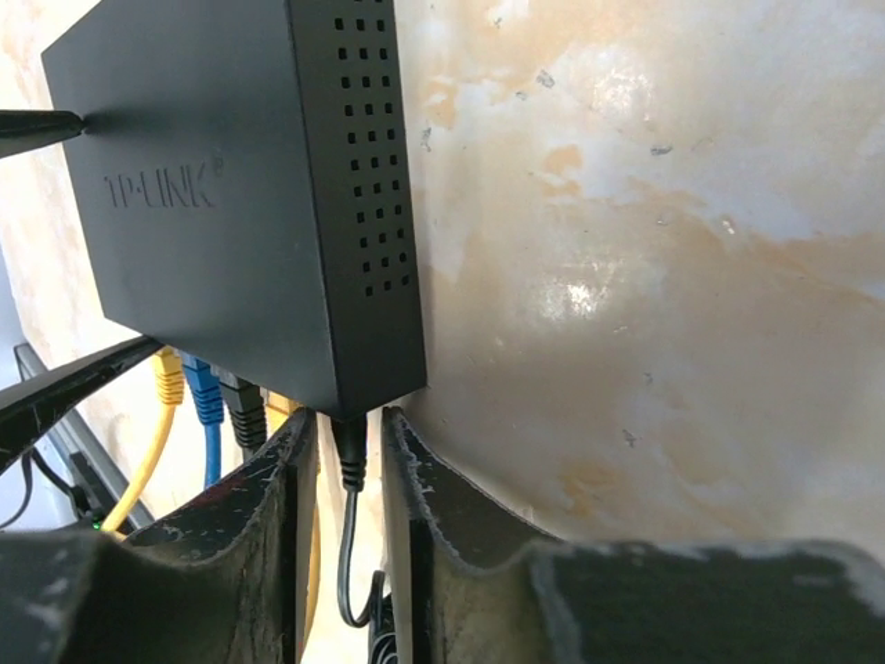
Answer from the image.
Determine if the switch @ (x=221, y=208) is positioned left of the end effector. Reply YES or NO.
YES.
How far is the black power plug @ (x=349, y=454) from where the fingertips are? Round it.
It measures 1 centimetre.
What distance along the pointing axis separates the jaws from the switch @ (x=221, y=208)? Round it.
About 3 centimetres along the axis.
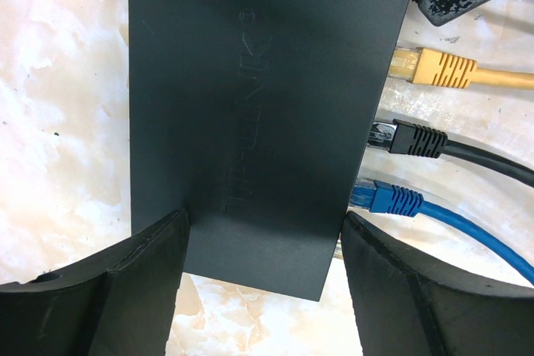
How far is the black TP-LINK switch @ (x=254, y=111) from where the fingertips are? Round it.
It measures 5 centimetres.
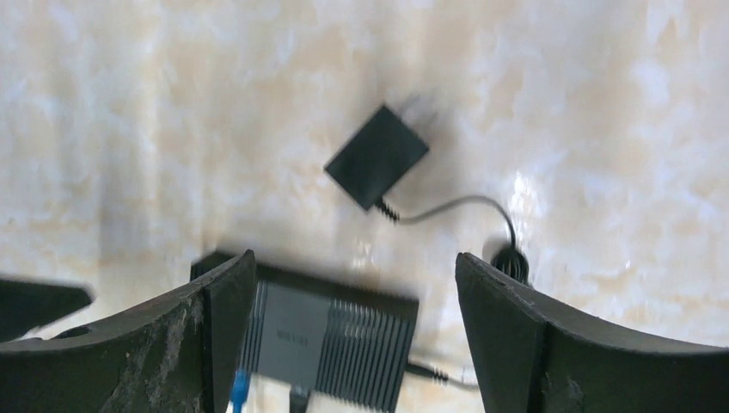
How far is the black power adapter @ (x=376, y=157) from where the fingertips are? Round it.
It measures 7 centimetres.
